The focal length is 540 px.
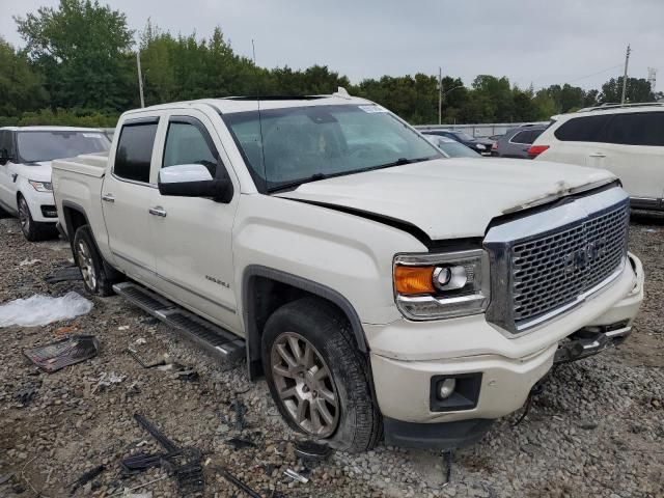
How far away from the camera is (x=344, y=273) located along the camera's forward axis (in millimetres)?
2426

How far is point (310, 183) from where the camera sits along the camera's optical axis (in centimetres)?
312

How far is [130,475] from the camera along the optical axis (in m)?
2.84

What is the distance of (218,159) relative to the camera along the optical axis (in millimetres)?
3352

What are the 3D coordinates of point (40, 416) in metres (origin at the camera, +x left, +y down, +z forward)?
(1.87, 1.08, 3.49)

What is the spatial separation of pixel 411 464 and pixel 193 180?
195cm

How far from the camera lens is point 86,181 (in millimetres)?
5223

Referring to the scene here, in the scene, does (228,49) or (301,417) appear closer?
(301,417)

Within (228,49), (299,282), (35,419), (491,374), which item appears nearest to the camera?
(491,374)

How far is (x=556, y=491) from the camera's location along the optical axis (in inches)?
101

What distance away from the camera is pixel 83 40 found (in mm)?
59844

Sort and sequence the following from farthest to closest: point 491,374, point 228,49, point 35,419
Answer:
1. point 228,49
2. point 35,419
3. point 491,374

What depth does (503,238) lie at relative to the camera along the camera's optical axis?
2285 mm

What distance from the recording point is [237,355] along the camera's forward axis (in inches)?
134

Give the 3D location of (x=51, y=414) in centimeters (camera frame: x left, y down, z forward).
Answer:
(182, 107, 351)

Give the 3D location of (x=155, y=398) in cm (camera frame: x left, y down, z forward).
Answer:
(119, 101, 365)

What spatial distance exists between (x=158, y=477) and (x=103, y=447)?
52 cm

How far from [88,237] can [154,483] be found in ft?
11.5

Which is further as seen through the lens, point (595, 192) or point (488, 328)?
point (595, 192)

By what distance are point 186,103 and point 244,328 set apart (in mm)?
1812

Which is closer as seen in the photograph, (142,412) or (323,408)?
(323,408)

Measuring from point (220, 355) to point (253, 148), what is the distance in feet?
4.30

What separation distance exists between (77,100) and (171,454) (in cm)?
6123
